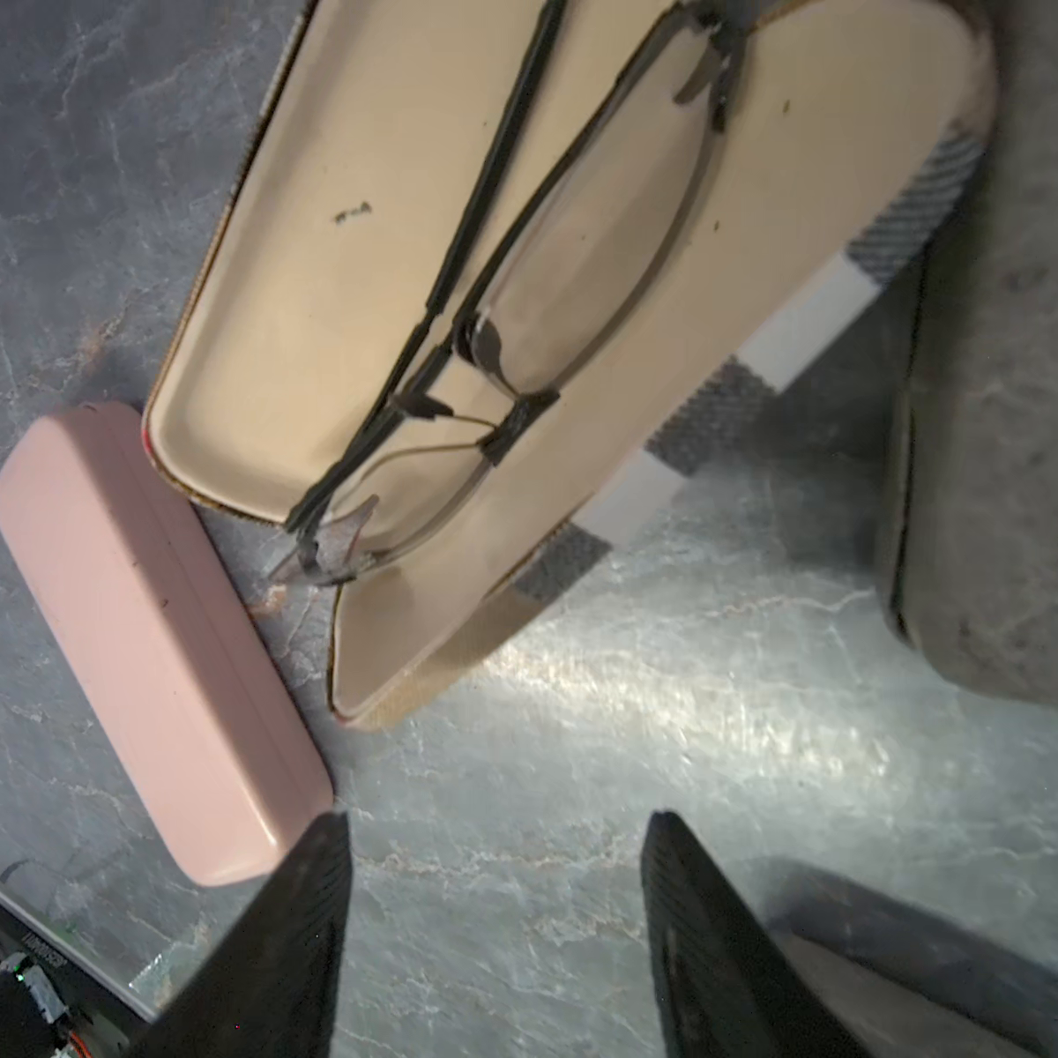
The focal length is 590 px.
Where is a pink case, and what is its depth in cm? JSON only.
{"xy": [153, 641], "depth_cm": 19.1}
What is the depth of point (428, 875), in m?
0.20
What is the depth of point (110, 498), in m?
0.19
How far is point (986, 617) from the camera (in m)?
0.09
